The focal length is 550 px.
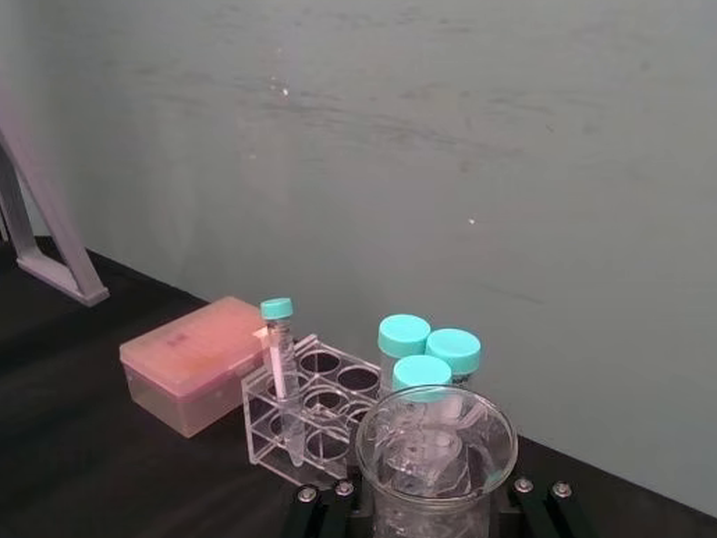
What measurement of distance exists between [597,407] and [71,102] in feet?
3.90

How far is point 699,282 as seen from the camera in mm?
565

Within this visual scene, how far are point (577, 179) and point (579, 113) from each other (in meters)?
0.07

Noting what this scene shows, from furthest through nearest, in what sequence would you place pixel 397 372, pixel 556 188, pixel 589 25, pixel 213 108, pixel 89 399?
1. pixel 213 108
2. pixel 556 188
3. pixel 589 25
4. pixel 89 399
5. pixel 397 372

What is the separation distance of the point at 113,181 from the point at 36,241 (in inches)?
18.60

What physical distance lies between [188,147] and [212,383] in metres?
0.68

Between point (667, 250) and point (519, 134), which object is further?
point (519, 134)

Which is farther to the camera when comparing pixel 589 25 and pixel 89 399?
pixel 589 25

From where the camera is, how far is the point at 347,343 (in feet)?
3.08

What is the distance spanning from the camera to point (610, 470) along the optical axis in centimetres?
71.1

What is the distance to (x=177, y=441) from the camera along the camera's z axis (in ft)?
1.44

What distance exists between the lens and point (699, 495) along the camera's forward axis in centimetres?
64.8

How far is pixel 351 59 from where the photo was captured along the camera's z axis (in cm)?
72.8

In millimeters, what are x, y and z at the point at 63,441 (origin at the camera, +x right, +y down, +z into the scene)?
(-230, 134, 444)

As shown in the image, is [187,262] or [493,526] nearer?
[493,526]

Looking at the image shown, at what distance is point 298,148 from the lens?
84.3cm

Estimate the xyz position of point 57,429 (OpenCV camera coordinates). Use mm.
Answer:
(-240, 129, 455)

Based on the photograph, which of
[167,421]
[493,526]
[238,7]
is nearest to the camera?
[493,526]

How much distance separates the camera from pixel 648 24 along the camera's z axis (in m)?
0.51

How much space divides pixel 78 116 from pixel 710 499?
4.333ft

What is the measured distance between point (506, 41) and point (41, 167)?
51.5cm

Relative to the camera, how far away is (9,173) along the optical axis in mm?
665

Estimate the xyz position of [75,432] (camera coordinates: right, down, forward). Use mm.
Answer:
(-224, 130, 451)
